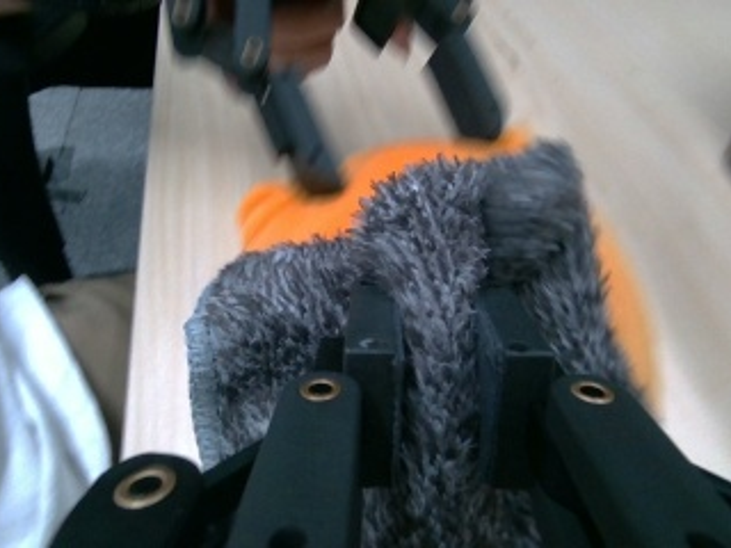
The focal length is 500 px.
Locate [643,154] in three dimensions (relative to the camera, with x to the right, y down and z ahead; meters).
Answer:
(0.170, -0.073, 0.298)

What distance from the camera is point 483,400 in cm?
7.7

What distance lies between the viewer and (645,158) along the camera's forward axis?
295mm

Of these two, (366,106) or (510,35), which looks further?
(510,35)

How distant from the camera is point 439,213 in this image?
84 mm

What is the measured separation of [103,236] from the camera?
1.18 m

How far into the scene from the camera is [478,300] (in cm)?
8.4

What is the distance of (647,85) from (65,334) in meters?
0.42

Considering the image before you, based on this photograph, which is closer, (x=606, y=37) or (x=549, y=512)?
(x=549, y=512)

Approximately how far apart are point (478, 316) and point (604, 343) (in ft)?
0.09

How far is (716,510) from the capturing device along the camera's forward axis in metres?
0.05

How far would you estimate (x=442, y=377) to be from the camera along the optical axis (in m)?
0.08

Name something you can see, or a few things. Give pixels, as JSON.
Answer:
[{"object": "orange ball", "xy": [284, 211]}]

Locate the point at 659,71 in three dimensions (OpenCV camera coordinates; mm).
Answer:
(215, -148, 356)

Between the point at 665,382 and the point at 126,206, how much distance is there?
1277mm

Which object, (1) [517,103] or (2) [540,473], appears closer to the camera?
(2) [540,473]

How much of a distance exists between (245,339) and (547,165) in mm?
58

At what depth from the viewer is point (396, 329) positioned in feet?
0.25
